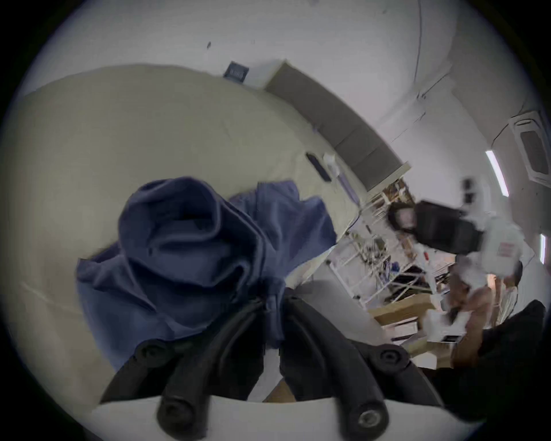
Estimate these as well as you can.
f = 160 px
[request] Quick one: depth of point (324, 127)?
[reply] 86.7 centimeters
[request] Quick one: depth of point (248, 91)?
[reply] 74.3 centimeters
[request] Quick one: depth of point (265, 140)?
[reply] 46.1 centimeters
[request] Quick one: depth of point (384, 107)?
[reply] 278.5 centimeters
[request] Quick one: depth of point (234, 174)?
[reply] 29.7 centimeters
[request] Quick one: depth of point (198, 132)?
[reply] 29.8 centimeters
